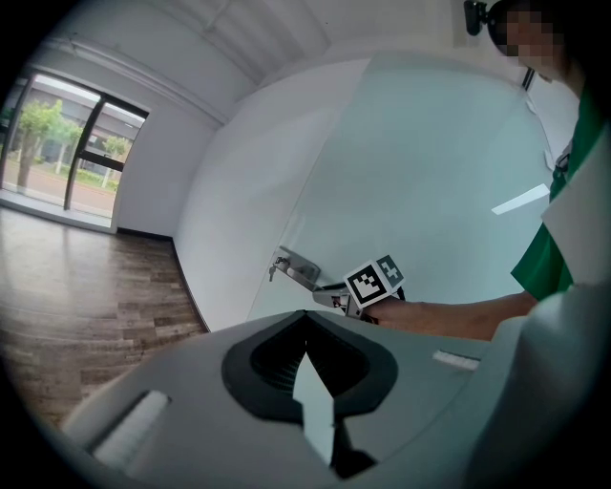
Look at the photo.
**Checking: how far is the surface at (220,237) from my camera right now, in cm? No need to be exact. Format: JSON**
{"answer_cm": 91}

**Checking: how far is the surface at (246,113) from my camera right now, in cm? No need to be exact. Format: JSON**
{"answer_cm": 123}

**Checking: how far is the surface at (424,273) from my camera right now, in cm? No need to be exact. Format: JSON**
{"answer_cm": 30}

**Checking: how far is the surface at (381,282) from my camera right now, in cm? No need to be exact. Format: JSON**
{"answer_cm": 21}

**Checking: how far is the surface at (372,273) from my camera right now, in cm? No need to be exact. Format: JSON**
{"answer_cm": 22}

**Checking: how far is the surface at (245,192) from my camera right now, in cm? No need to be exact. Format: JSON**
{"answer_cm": 84}

